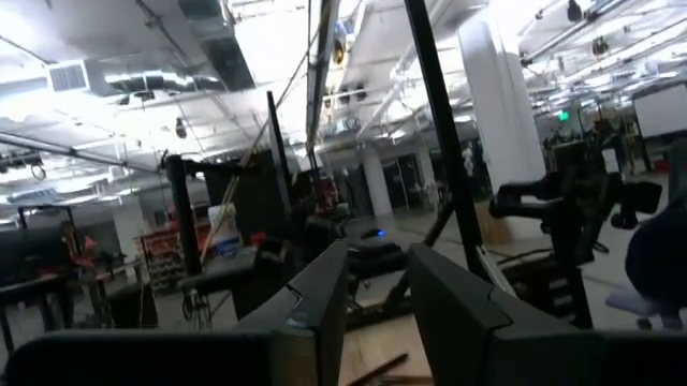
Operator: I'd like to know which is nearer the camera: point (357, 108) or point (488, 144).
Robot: Point (488, 144).
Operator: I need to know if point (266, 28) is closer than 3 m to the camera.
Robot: Nope.
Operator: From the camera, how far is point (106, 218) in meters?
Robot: About 4.65 m.
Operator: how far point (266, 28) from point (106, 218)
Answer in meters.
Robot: About 3.34 m.
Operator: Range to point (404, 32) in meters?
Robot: About 4.05 m.
